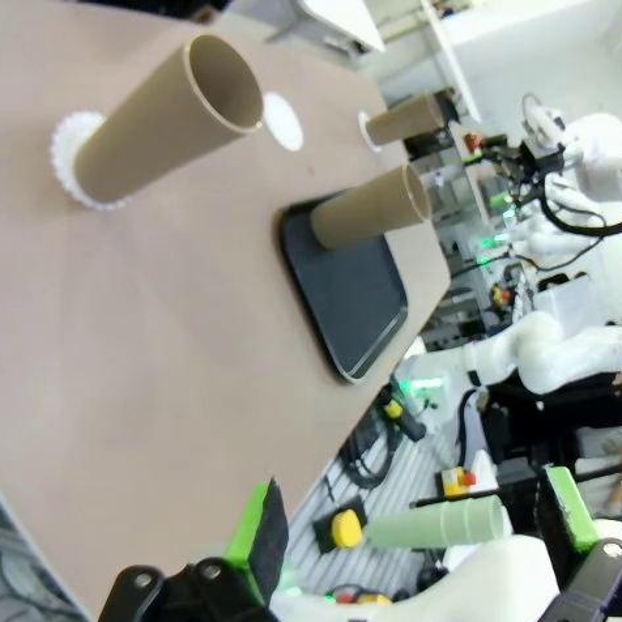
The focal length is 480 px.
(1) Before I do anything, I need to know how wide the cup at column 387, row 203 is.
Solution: 72mm
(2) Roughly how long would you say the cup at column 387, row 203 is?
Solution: 174mm
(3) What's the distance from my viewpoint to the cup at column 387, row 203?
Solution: 615mm
